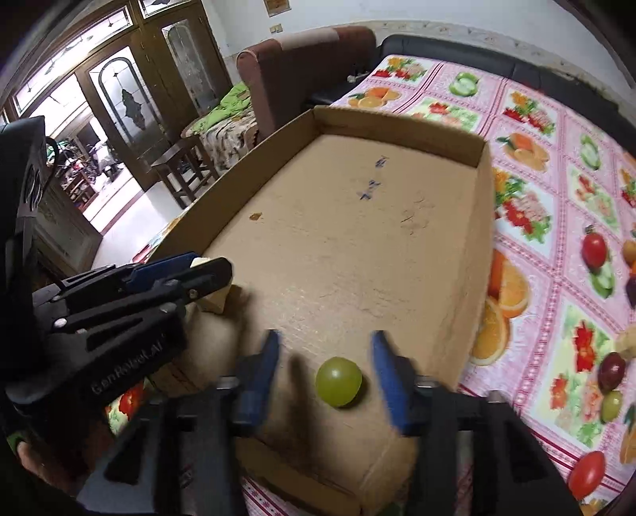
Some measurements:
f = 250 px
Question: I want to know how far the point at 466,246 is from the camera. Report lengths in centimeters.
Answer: I'd estimate 15 centimeters.

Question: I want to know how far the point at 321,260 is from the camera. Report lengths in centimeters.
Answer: I'd estimate 17 centimeters.

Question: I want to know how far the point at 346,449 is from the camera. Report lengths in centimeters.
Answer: I'd estimate 10 centimeters.

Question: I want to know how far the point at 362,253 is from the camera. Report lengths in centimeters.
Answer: I'd estimate 16 centimeters.

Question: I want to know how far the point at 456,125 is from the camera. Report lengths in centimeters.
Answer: I'd estimate 24 centimeters.

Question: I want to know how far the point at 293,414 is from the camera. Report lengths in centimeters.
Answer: I'd estimate 12 centimeters.

